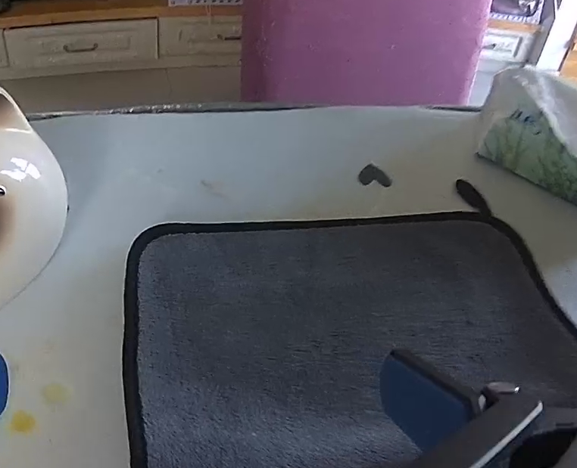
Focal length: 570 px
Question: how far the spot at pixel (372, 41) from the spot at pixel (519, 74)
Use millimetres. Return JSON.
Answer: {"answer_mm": 1123}

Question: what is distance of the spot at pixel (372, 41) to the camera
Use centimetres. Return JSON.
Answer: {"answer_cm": 150.6}

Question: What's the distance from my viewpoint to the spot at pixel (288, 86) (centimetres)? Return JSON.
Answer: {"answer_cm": 152.3}

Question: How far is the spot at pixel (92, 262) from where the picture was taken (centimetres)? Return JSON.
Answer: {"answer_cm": 36.0}

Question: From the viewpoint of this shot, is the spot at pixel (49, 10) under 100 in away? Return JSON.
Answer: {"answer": true}

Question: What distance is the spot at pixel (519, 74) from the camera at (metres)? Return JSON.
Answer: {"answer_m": 0.455}

